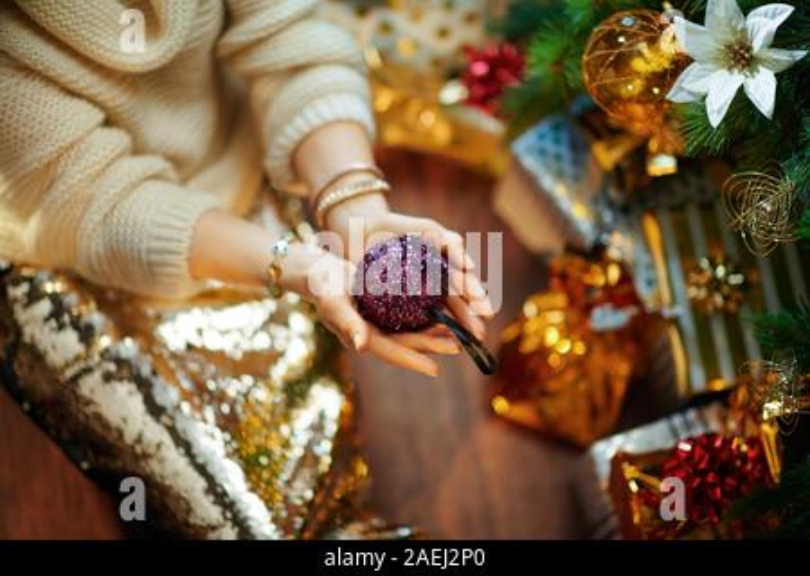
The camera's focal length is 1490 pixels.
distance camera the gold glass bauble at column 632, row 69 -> It's 47.1 in away.
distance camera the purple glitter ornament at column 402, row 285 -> It's 44.0 in away.
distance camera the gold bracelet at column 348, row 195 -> It's 49.5 in away.
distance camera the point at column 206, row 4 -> It's 49.2 in away.
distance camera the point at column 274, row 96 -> It's 51.9 in away.
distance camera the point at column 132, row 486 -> It's 52.4 in away.
